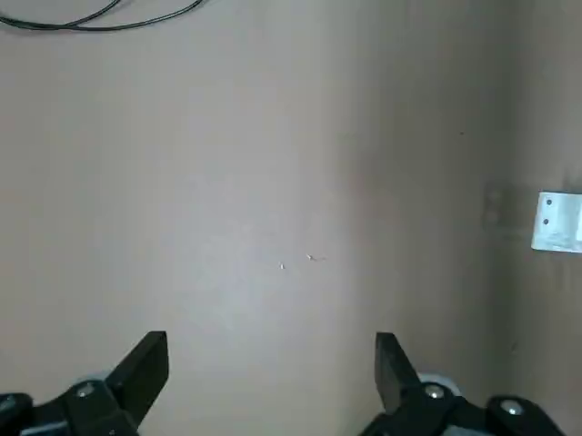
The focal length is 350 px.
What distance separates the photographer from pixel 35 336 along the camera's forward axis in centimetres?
65.8

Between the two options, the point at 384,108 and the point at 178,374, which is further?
the point at 178,374

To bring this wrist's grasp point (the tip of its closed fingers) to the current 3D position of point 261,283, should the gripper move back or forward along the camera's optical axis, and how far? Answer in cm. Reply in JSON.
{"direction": "forward", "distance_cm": 47.9}

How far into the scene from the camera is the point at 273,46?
58.2 cm

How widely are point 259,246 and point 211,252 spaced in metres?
0.087

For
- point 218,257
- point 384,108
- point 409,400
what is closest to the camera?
point 409,400

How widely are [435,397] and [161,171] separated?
0.600m

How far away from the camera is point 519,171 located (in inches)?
23.54

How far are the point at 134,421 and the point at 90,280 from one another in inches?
24.52

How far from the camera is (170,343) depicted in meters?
0.654

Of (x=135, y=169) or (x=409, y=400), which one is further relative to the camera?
(x=135, y=169)

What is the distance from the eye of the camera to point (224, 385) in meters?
0.663

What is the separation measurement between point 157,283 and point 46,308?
218 millimetres

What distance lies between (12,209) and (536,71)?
93.3cm

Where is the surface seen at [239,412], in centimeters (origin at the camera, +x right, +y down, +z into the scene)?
(-10.1, 36.3, 66.9)

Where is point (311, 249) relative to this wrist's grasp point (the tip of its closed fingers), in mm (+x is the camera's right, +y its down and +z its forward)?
(41, -4, 469)

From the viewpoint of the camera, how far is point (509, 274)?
622 mm

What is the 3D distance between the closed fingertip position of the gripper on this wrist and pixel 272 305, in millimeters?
495

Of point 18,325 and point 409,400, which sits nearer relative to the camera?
point 409,400

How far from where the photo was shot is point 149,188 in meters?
0.617

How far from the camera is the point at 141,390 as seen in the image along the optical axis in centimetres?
11.7

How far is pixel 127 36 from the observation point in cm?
58.4

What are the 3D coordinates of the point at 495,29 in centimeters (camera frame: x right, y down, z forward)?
(33.0, -31.6, 57.0)

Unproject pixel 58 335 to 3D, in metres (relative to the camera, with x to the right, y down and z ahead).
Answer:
(-0.440, 0.212, 0.657)

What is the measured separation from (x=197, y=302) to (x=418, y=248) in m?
0.408

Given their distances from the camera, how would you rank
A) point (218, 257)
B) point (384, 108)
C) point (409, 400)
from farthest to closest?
point (218, 257)
point (384, 108)
point (409, 400)

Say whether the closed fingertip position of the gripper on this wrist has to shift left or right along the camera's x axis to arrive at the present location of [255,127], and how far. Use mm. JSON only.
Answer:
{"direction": "left", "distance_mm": 55}
